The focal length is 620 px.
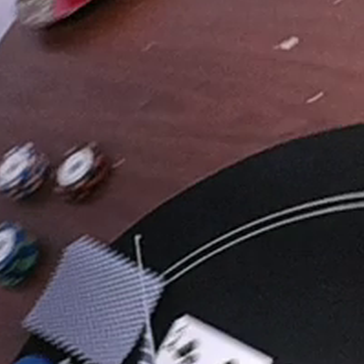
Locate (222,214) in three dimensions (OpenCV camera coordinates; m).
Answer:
(0.023, 0.019, 0.355)

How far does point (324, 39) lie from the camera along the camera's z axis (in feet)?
1.273

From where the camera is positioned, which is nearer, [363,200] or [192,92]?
[363,200]

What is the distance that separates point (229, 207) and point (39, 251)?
0.493 ft

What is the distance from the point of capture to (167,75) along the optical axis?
45.3 centimetres

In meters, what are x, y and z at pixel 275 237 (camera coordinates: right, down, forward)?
(0.050, 0.029, 0.328)

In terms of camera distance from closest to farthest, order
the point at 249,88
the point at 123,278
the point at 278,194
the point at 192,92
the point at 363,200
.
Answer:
1. the point at 363,200
2. the point at 278,194
3. the point at 123,278
4. the point at 249,88
5. the point at 192,92

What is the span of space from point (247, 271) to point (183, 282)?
1.55 inches

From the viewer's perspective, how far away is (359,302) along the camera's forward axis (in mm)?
284

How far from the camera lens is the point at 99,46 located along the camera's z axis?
523 millimetres

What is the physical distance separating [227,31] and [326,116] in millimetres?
122

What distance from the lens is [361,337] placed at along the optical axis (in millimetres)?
274

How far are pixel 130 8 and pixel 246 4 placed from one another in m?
0.123

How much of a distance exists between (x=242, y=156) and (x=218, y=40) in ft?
0.365

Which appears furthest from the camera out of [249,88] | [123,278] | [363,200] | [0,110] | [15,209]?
[0,110]

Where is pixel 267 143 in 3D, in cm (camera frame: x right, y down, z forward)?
(5.1, -2.3, 36.8)

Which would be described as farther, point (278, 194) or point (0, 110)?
point (0, 110)

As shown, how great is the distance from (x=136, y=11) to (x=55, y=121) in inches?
4.66

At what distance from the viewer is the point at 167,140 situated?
417mm

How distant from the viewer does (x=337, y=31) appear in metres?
0.386

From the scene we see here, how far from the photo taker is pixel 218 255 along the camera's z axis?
1.121 feet

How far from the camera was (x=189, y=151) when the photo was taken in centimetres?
40.0
